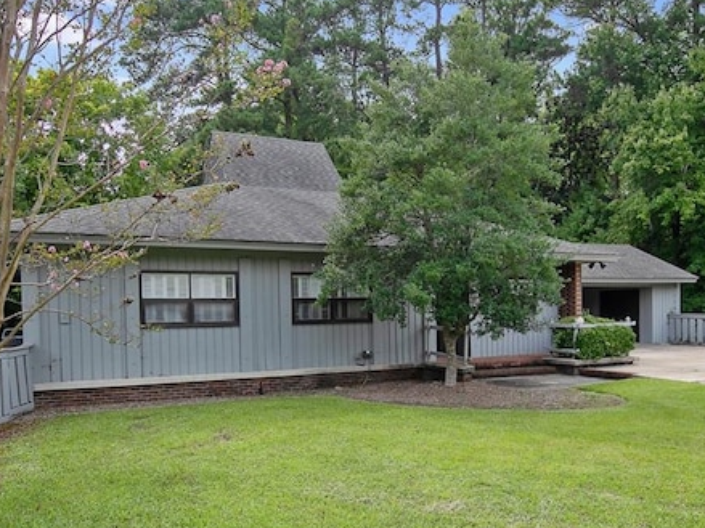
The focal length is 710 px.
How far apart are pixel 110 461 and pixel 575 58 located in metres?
30.1

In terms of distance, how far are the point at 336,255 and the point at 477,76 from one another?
350 cm

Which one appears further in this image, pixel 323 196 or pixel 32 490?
pixel 323 196

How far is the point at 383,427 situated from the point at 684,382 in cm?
688

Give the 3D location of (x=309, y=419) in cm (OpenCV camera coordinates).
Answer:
(-53, 190, 870)

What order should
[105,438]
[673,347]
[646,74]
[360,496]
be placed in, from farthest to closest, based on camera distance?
[646,74] > [673,347] > [105,438] > [360,496]

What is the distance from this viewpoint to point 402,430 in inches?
312

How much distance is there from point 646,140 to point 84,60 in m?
23.0

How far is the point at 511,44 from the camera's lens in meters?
31.8

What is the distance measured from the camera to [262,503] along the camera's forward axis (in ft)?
16.9

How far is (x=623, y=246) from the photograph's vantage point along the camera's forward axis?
2578 centimetres

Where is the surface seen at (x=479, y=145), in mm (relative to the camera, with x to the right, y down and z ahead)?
(1935, -1820, 10893)

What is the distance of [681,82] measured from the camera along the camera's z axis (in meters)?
27.1

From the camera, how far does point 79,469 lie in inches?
247

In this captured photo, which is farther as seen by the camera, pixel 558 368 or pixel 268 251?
pixel 558 368

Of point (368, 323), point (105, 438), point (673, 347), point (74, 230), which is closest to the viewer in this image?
point (105, 438)

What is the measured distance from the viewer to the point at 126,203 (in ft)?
37.7

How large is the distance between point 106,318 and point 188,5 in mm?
20609

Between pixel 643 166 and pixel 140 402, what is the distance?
20.6 meters

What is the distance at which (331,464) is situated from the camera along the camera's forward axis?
20.7ft

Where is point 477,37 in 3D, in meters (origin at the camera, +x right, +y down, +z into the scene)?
(2.01, -3.65, 11.44)

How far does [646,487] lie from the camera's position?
5586mm

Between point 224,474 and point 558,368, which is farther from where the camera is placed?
point 558,368
